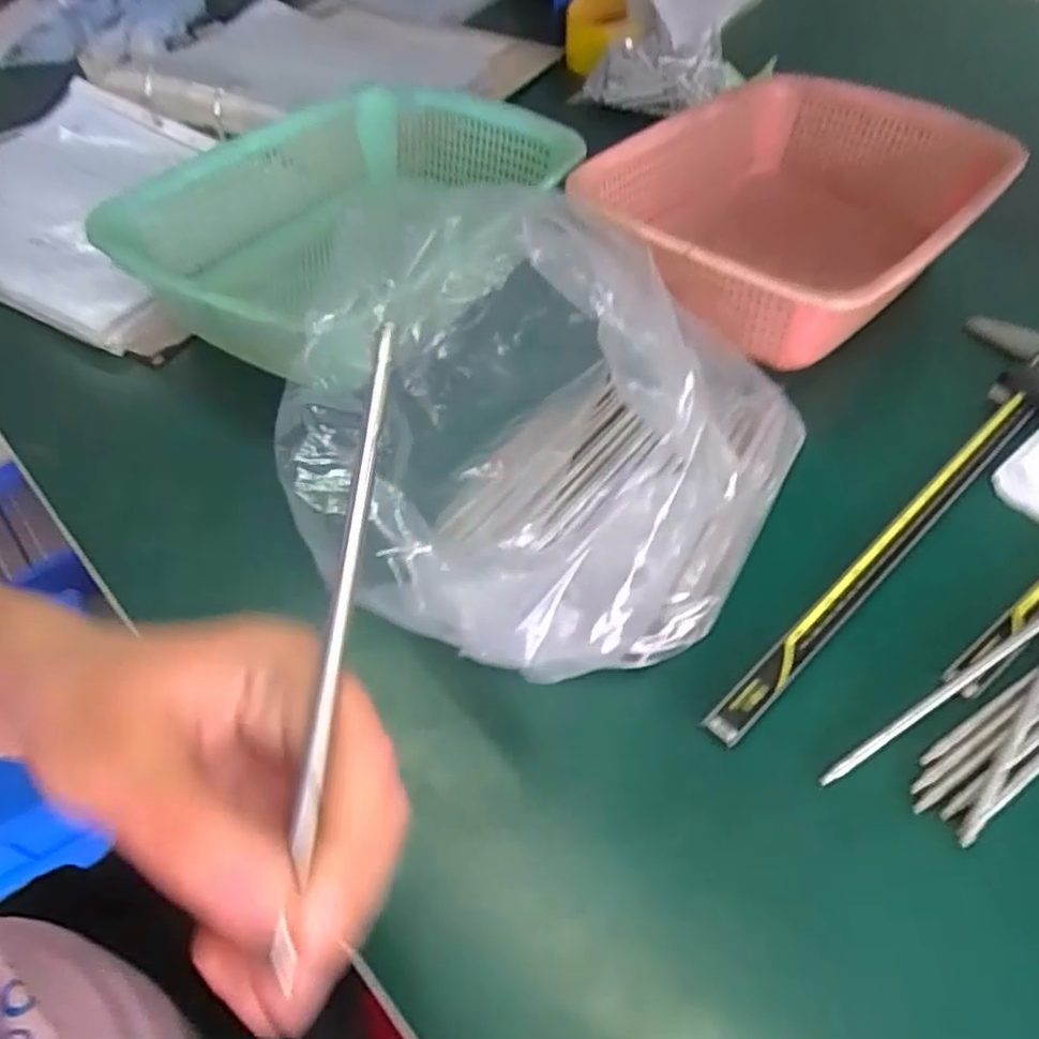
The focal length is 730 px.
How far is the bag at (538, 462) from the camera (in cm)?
34.3
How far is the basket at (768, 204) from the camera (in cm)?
52.8
